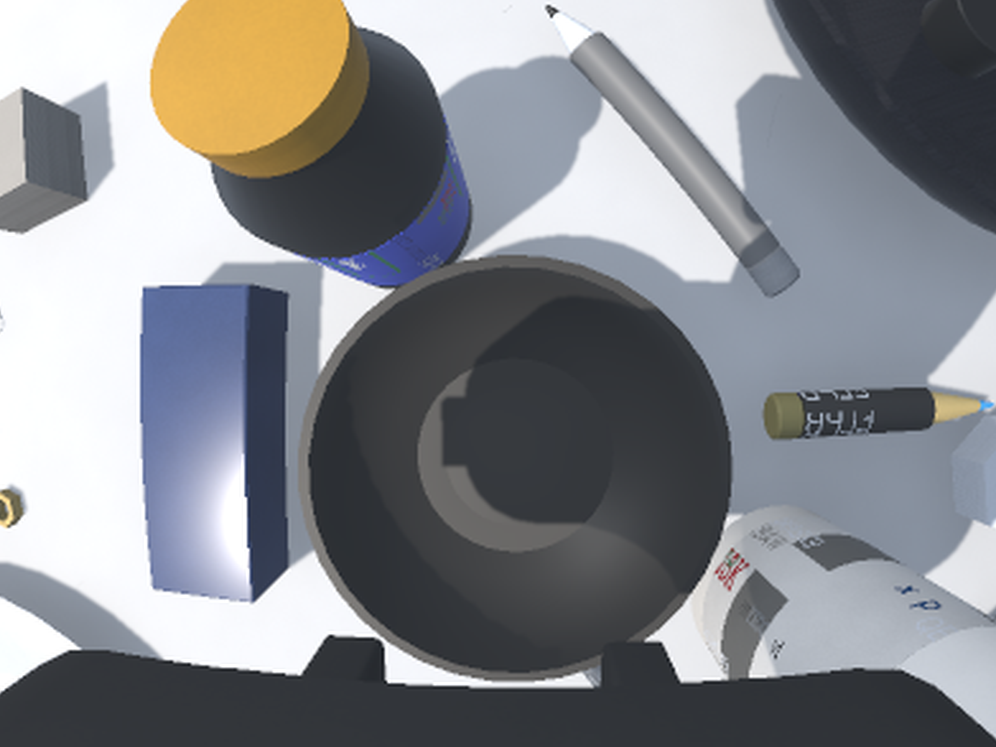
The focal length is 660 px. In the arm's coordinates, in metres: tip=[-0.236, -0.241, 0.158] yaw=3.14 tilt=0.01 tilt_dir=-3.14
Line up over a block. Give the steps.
Block: pixel (215, 437)
Spot straight below the gripper: (502, 546)
Offset right in the picture ≈ -0.079 m
Offset up in the picture ≈ 0.038 m
Picture right, in the arm's axes = (cos(yaw), sin(yaw)) = (cos(3.14), sin(3.14)) = (-1.000, 0.002)
Picture up, in the arm's axes = (-sin(yaw), cos(yaw)) = (-0.002, -1.000)
Move = offset right × picture right + offset up × picture up = -0.079 × (-1.000, 0.002) + 0.038 × (-0.002, -1.000) = (0.079, -0.038) m
Target = tip + move = (-0.236, -0.241) + (0.079, -0.038) = (-0.157, -0.279) m
Distance to move = √(0.079² + (-0.038)²) = 0.088 m
Already lined up (within 0.02 m)? 0.088 ≥ 0.02, so no
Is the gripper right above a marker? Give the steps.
Marker: pixel (862, 411)
Spot straight below the gripper: (502, 546)
Offset right in the picture ≈ 0.113 m
Offset up in the picture ≈ 0.044 m
Picture right, in the arm's axes = (cos(yaw), sin(yaw)) = (cos(3.14), sin(3.14)) = (-1.000, 0.002)
Picture up, in the arm's axes = (-sin(yaw), cos(yaw)) = (-0.002, -1.000)
Move = offset right × picture right + offset up × picture up = 0.113 × (-1.000, 0.002) + 0.044 × (-0.002, -1.000) = (-0.113, -0.044) m
Target = tip + move = (-0.236, -0.241) + (-0.113, -0.044) = (-0.349, -0.285) m
Distance to move = √((-0.113)² + (-0.044)²) = 0.121 m
Lined up (within 0.02 m)? 0.121 ≥ 0.02, so no
